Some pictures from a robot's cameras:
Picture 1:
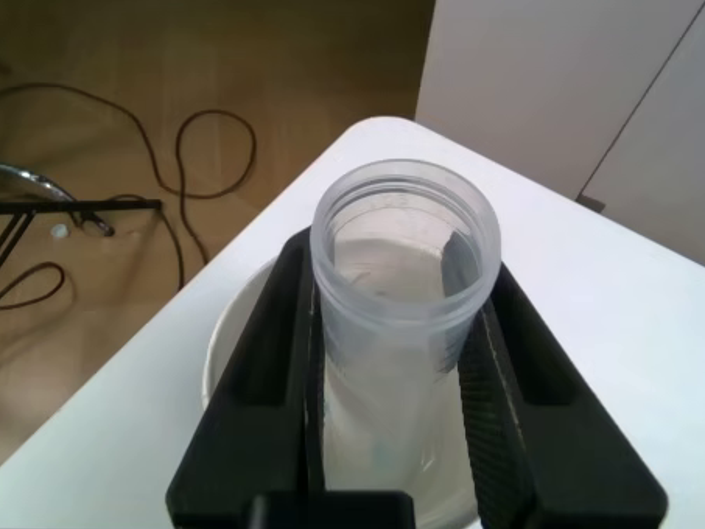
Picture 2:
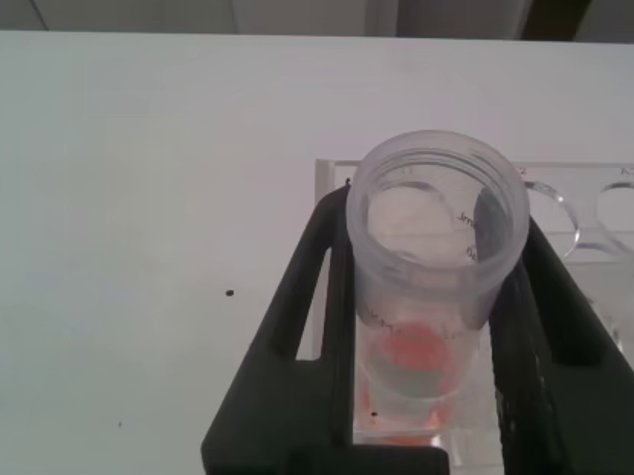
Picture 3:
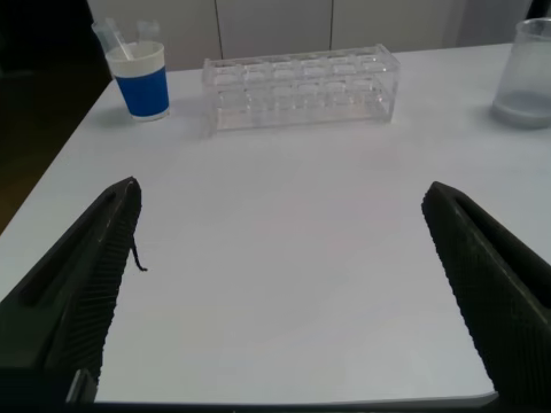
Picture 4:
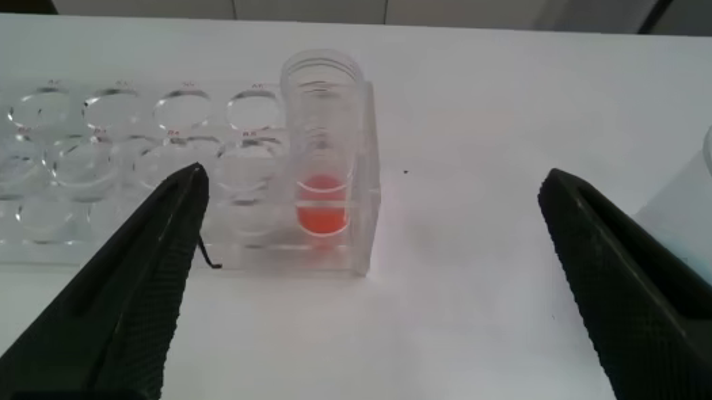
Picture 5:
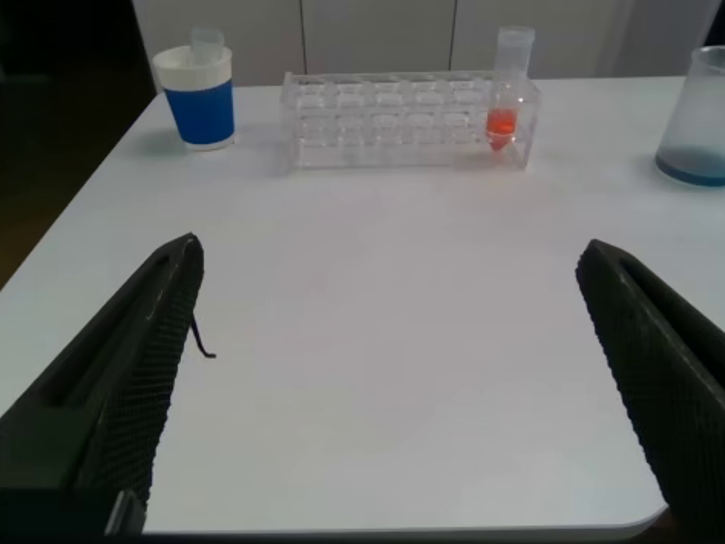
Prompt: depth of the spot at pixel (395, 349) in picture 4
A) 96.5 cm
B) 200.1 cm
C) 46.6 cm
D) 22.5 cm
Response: D) 22.5 cm

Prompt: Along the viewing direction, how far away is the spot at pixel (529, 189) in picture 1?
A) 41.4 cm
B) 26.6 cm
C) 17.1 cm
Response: B) 26.6 cm

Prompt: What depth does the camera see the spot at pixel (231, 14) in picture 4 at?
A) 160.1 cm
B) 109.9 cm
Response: B) 109.9 cm

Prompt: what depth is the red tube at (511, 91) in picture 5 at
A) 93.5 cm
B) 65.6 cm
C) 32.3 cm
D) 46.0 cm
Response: D) 46.0 cm

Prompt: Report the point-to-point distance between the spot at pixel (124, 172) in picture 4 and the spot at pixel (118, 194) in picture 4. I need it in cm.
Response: 1.1 cm.

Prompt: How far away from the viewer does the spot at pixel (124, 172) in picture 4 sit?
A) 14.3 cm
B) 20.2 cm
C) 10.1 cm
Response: B) 20.2 cm

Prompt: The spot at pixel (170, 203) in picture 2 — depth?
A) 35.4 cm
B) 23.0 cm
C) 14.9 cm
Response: B) 23.0 cm

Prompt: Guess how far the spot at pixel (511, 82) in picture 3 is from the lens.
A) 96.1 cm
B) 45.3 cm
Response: B) 45.3 cm

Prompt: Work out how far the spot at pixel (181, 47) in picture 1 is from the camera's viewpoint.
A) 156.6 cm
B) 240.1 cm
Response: A) 156.6 cm

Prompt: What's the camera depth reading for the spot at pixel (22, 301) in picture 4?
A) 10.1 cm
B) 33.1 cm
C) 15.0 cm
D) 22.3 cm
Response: D) 22.3 cm

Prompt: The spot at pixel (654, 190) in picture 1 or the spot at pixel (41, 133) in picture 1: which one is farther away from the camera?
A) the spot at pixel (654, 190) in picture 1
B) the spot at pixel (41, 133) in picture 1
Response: B) the spot at pixel (41, 133) in picture 1

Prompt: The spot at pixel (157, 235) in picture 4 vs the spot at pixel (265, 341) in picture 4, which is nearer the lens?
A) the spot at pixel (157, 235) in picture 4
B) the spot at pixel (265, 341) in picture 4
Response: A) the spot at pixel (157, 235) in picture 4

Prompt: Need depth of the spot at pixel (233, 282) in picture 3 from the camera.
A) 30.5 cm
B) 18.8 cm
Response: A) 30.5 cm

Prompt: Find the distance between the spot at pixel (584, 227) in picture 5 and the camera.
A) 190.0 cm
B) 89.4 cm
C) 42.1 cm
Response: C) 42.1 cm

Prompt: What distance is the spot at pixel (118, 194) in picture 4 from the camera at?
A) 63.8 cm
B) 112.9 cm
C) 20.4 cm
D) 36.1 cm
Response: C) 20.4 cm

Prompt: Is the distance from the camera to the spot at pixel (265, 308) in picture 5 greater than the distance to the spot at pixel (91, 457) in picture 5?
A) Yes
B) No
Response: A) Yes

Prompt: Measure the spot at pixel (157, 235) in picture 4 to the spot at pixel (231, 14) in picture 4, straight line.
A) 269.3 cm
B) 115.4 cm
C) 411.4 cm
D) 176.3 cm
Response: B) 115.4 cm

